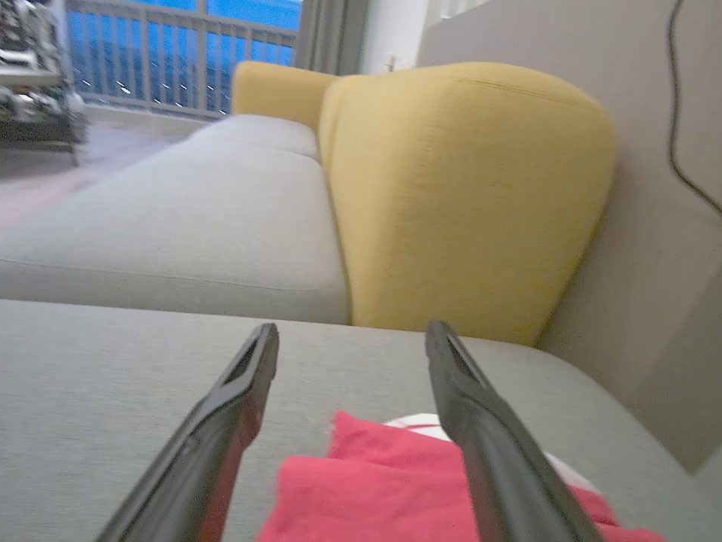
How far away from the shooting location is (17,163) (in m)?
1.754

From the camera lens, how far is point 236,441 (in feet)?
0.251

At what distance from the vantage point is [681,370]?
411 mm

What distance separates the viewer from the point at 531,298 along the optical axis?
543 millimetres

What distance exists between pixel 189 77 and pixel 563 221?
3.450m

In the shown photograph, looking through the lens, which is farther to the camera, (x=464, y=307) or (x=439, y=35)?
(x=439, y=35)

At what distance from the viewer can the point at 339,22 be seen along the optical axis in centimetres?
292.8

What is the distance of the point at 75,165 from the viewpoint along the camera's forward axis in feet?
6.145

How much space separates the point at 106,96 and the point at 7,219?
92.31 inches

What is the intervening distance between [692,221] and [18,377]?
64.8 centimetres

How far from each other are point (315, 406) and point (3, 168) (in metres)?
2.247

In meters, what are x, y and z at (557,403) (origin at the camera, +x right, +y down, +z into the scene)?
(0.199, 0.135, 0.384)

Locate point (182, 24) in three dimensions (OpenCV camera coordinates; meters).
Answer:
(-1.432, -1.983, 2.880)

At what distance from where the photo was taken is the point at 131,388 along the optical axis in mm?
282

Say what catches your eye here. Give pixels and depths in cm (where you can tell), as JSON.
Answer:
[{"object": "dark cable", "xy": [678, 173]}, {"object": "garment", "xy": [375, 481], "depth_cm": 20.5}, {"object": "yellow backrest", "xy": [465, 196], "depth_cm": 47.3}]

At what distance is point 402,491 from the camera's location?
7.99 inches

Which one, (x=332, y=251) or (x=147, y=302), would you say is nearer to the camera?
(x=147, y=302)

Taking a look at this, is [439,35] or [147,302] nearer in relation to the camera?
[147,302]
